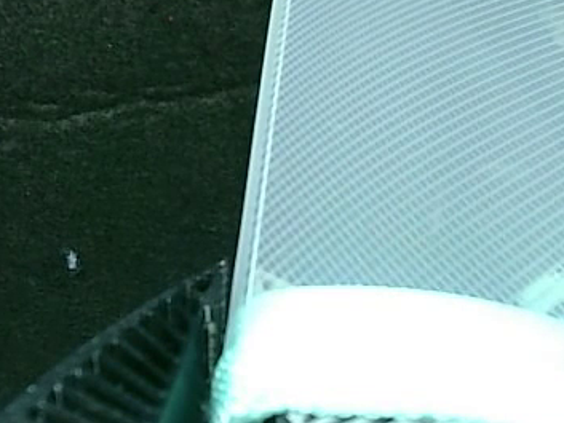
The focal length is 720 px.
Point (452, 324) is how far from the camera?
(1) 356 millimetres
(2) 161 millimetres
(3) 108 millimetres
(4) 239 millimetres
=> 3
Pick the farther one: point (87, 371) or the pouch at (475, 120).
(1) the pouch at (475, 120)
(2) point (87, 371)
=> 1
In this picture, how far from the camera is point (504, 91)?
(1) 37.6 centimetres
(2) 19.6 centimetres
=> 2
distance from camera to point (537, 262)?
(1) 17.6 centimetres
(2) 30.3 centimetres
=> 1
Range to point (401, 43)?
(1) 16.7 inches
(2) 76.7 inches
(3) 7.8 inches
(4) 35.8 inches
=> 3
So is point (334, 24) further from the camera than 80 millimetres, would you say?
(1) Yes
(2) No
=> 1
